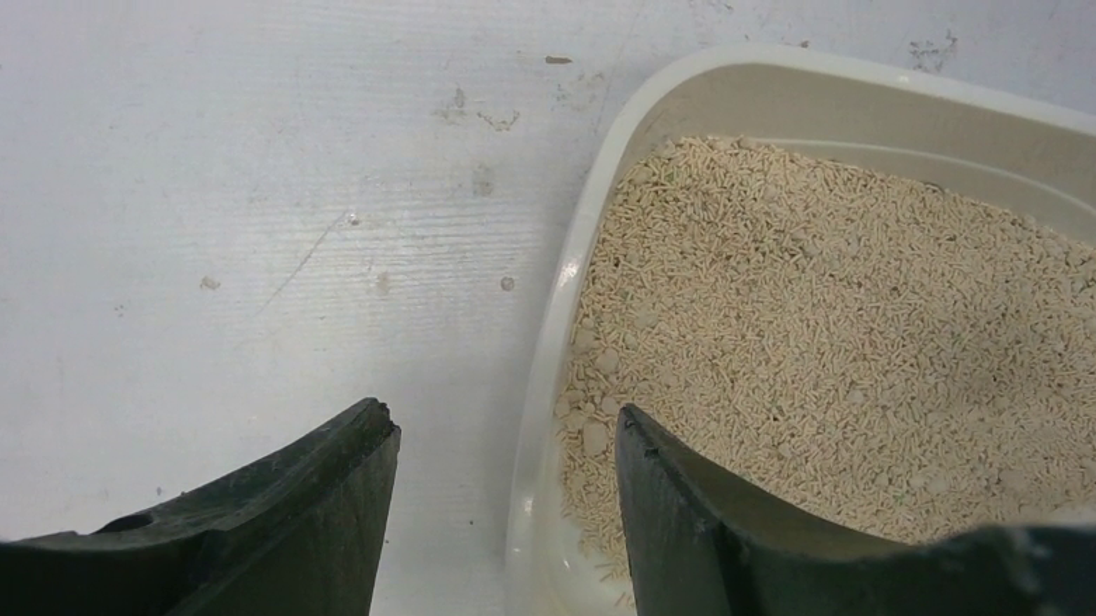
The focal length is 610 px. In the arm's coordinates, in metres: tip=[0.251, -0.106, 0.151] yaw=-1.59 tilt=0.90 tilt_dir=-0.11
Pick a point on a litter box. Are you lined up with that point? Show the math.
Litter box: at (1022, 153)
Going straight down, the gripper lands at: (478, 382)
Error right in the image: about 0.220 m
Error up in the image: about 0.098 m
Image right, in the arm's axes = (cos(yaw), sin(yaw)) = (cos(-1.59), sin(-1.59)) = (-0.019, -1.000)
Image up, in the arm's axes = (-sin(yaw), cos(yaw)) = (1.000, -0.019)
Move = error right * image right + error up * image up = 0.220 * (-0.019, -1.000) + 0.098 * (1.000, -0.019) = (0.094, -0.222) m
Goal = tip + move = (0.251, -0.106) + (0.094, -0.222) = (0.345, -0.328) m
Length of the move = sqrt(0.094^2 + (-0.222)^2) = 0.241 m
Lined up (within 0.02 m)? 0.241 >= 0.02, so no
